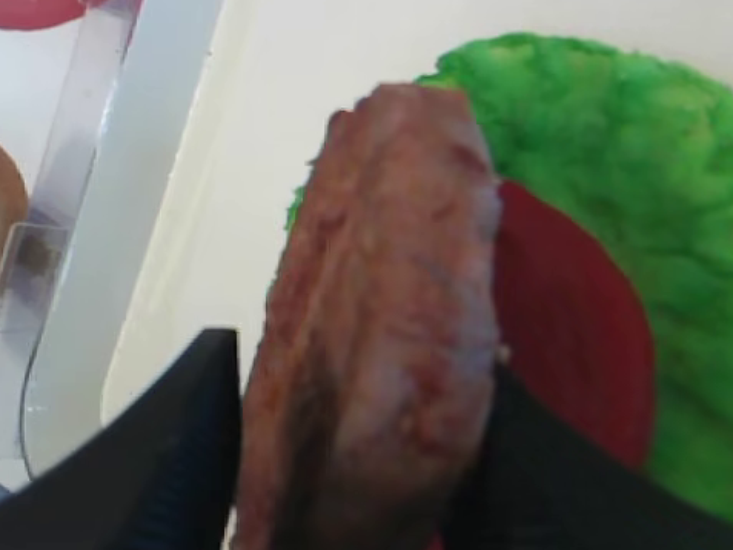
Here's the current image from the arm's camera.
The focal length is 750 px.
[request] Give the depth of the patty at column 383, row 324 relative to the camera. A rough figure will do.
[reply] 9cm.
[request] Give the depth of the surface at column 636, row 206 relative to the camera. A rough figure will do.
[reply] 14cm.
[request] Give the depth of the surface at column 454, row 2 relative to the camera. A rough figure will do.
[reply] 19cm.
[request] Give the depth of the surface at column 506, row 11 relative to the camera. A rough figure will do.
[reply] 18cm.
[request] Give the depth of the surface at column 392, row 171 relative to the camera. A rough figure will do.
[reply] 9cm.
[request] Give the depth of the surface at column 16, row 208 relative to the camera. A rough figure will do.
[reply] 28cm.
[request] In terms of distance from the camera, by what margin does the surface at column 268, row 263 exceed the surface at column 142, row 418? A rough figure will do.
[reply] 13cm.
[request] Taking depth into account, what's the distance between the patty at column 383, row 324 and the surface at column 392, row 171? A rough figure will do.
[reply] 2cm.
